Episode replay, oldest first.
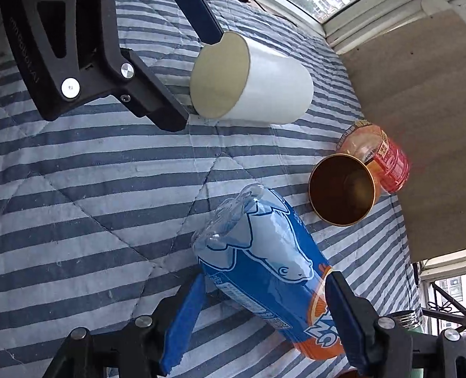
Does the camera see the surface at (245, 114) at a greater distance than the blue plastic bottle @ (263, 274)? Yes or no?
Yes

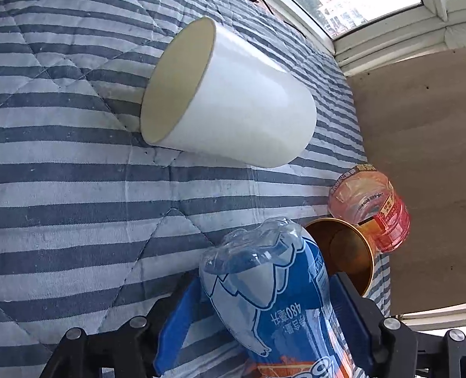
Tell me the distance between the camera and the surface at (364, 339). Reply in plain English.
Seen from the camera, the surface at (364, 339) lies at a depth of 5.9 cm.

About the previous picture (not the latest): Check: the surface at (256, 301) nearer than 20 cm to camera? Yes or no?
Yes

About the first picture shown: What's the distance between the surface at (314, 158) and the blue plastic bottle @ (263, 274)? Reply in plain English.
The surface at (314, 158) and the blue plastic bottle @ (263, 274) are 20.1 cm apart.

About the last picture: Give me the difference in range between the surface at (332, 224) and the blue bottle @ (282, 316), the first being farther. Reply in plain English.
With the blue bottle @ (282, 316) set to zero depth, the surface at (332, 224) sits at 7.9 cm.

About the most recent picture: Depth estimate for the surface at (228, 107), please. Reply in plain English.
Seen from the camera, the surface at (228, 107) lies at a depth of 10.0 cm.

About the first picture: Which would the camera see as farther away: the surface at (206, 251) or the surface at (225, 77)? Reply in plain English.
From the camera's viewpoint, the farther of the surface at (206, 251) and the surface at (225, 77) is the surface at (225, 77).

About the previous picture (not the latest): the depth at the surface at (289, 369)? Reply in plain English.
Relative to the camera, the surface at (289, 369) sits at a depth of 15.2 cm.

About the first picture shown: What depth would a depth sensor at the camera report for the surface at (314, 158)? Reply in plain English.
Looking through the camera, the surface at (314, 158) is about 27.8 cm away.

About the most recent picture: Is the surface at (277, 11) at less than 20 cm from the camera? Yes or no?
No

